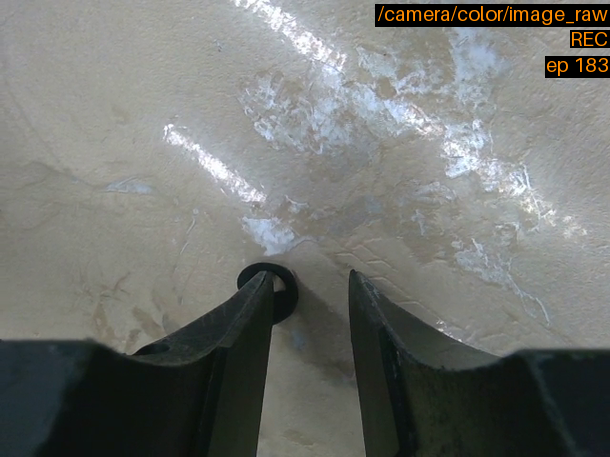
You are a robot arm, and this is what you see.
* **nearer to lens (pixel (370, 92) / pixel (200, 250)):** pixel (370, 92)
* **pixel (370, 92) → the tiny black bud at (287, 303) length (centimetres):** 9.2
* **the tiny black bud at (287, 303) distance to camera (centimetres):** 16.1
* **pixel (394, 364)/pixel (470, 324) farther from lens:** pixel (470, 324)
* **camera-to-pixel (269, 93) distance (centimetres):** 14.9
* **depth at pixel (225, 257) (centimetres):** 16.5
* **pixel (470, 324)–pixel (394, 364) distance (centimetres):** 9.5
